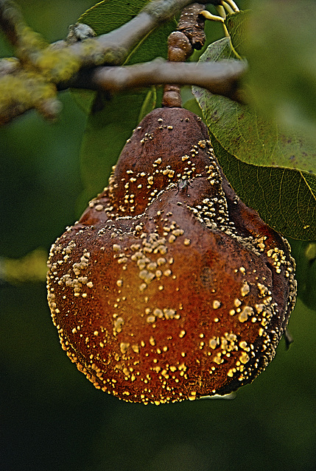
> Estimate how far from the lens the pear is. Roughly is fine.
207 millimeters
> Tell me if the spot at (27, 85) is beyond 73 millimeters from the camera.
yes
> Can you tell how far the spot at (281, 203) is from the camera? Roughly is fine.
227 millimeters
